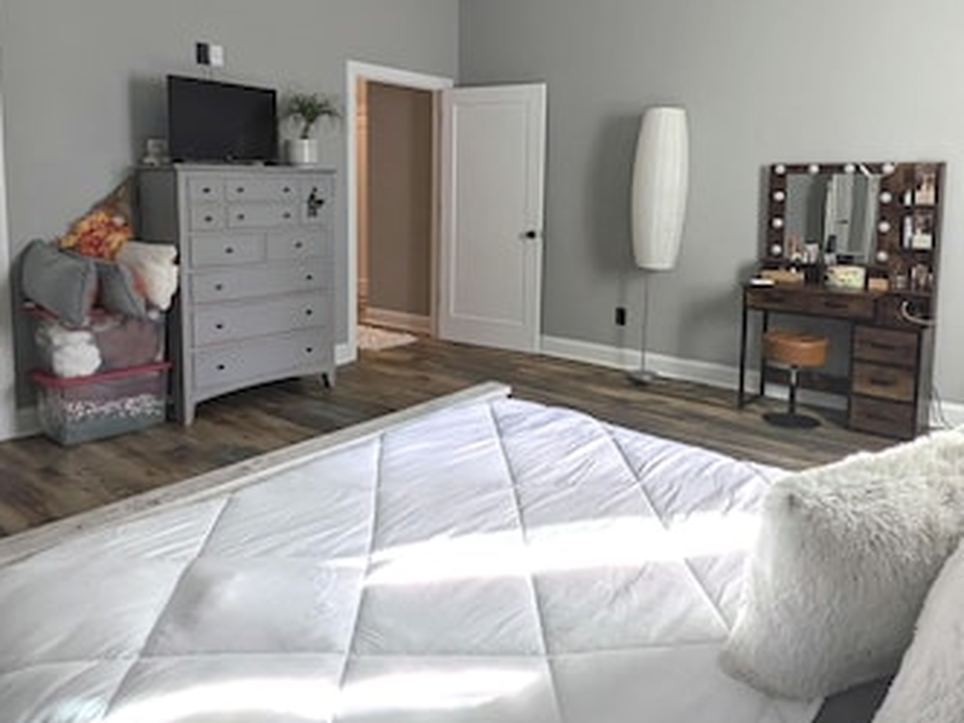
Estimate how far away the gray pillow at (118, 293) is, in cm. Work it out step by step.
Endpoints: (117, 262), (118, 315)
Actual size ≈ 24.3 cm
Size in the image = √((118 − 117)² + (315 − 262)²) = 53 px
Focal length ≈ 710 px
Distance from the camera = focal length × actual size ÷ size in the image = 710 × 24.3 ÷ 53 = 325.5 cm
